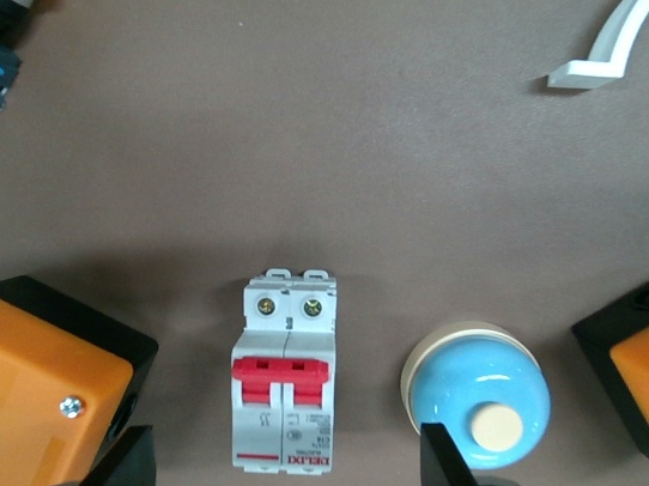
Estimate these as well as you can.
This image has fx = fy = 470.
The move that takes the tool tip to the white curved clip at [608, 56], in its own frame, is 127 mm to the right, 140 mm up and 35 mm forward.
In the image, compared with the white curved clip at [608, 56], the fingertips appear lower.
